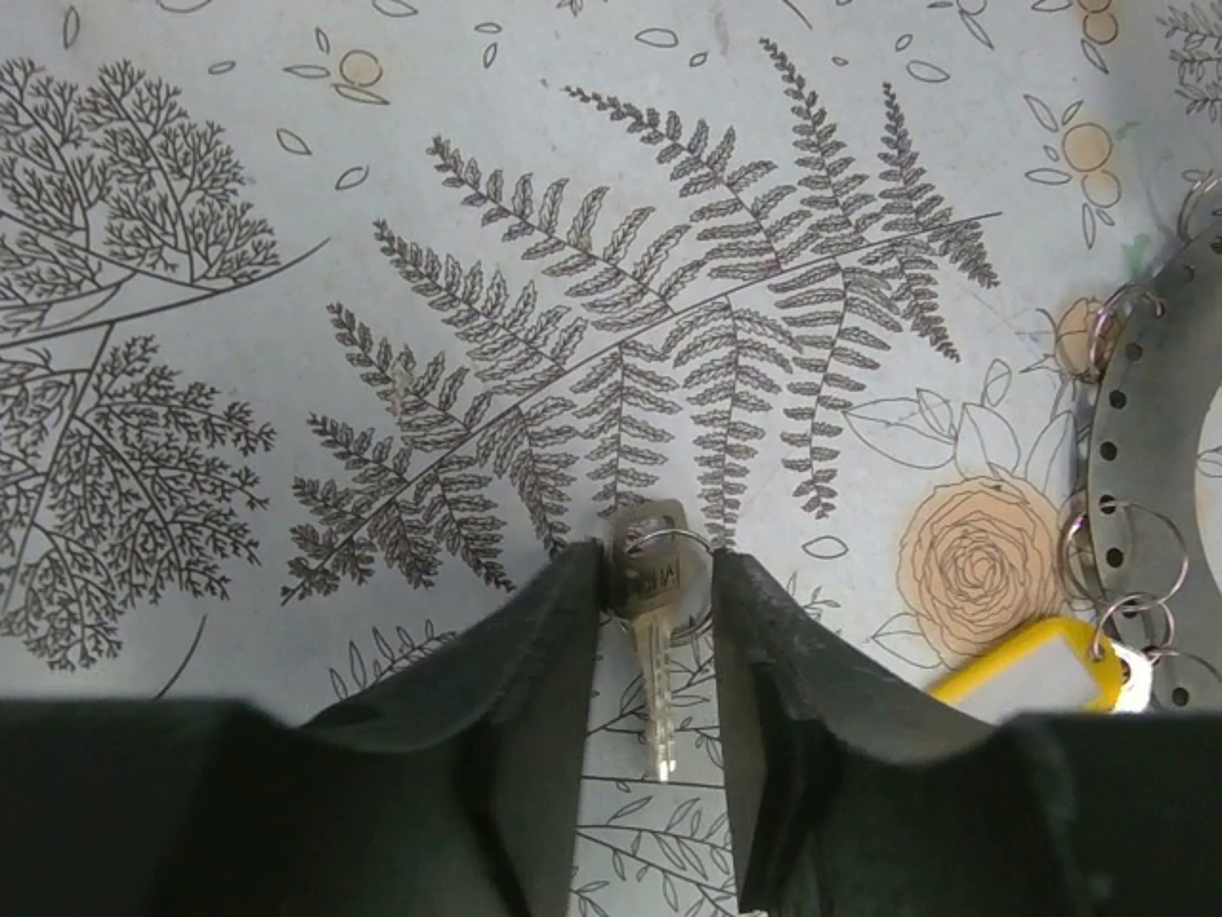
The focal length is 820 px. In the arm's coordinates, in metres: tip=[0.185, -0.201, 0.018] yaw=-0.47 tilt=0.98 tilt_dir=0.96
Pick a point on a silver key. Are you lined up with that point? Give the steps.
Silver key: at (646, 553)
Spot straight below the gripper: (643, 569)
Offset right in the image ≈ 0.001 m
Offset up in the image ≈ 0.003 m
Image right, in the arm's axes = (cos(yaw), sin(yaw)) = (cos(-0.47), sin(-0.47)) = (0.892, -0.453)
Image up, in the arm's axes = (-sin(yaw), cos(yaw)) = (0.453, 0.892)
Move = offset right × image right + offset up × image up = 0.001 × (0.892, -0.453) + 0.003 × (0.453, 0.892) = (0.002, 0.002) m
Goal = tip + move = (0.185, -0.201) + (0.002, 0.002) = (0.187, -0.199) m
Length of the move = √(0.002² + 0.002²) = 0.003 m
Lined up (within 0.02 m)? 0.003 < 0.02, so yes
